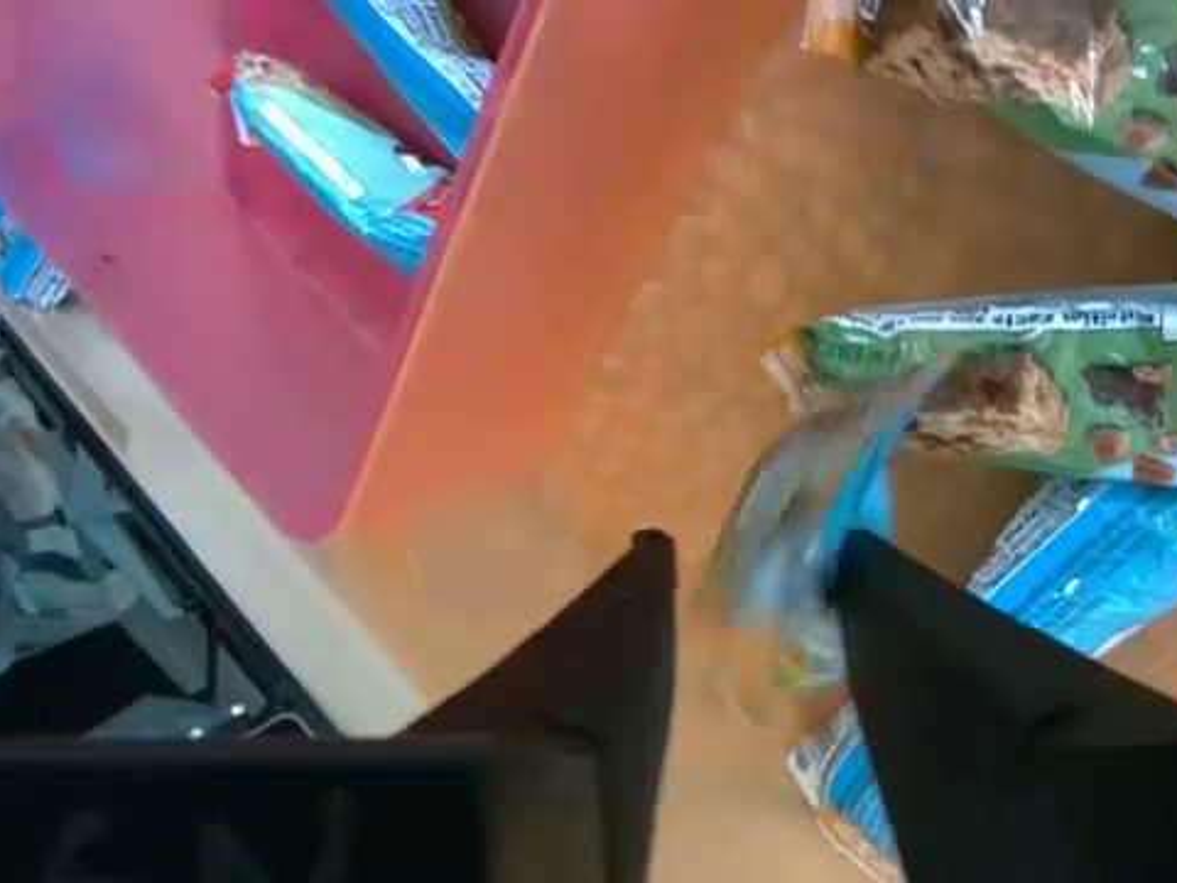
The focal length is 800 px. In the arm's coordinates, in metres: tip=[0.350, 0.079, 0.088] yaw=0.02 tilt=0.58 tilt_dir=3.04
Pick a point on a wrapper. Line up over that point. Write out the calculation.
Wrapper: pixel (371, 182)
Where the gripper would land: (779, 567)
Gap right in the picture: about -0.159 m
Gap up in the picture: about 0.052 m
Picture right, in the arm's axes = (cos(yaw), sin(yaw)) = (cos(0.02), sin(0.02)) = (1.000, 0.020)
Picture up, in the arm's axes = (-sin(yaw), cos(yaw)) = (-0.020, 1.000)
Move = gap right * picture right + gap up * picture up = -0.159 * (1.000, 0.020) + 0.052 * (-0.020, 1.000) = (-0.160, 0.049) m
Goal = tip + move = (0.350, 0.079) + (-0.160, 0.049) = (0.190, 0.128) m
Length of the move = sqrt((-0.160)^2 + 0.049^2) = 0.167 m
Already lined up (within 0.02 m)? 0.167 >= 0.02, so no
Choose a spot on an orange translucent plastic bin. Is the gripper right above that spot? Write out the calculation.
Orange translucent plastic bin: pixel (295, 310)
Where the gripper would land: (779, 567)
Gap right in the picture: about -0.215 m
Gap up in the picture: about 0.012 m
Picture right, in the arm's axes = (cos(yaw), sin(yaw)) = (cos(0.02), sin(0.02)) = (1.000, 0.020)
Picture up, in the arm's axes = (-sin(yaw), cos(yaw)) = (-0.020, 1.000)
Move = gap right * picture right + gap up * picture up = -0.215 * (1.000, 0.020) + 0.012 * (-0.020, 1.000) = (-0.215, 0.008) m
Goal = tip + move = (0.350, 0.079) + (-0.215, 0.008) = (0.135, 0.087) m
Length of the move = sqrt((-0.215)^2 + 0.008^2) = 0.215 m
Lined up (within 0.02 m)? 0.215 >= 0.02, so no
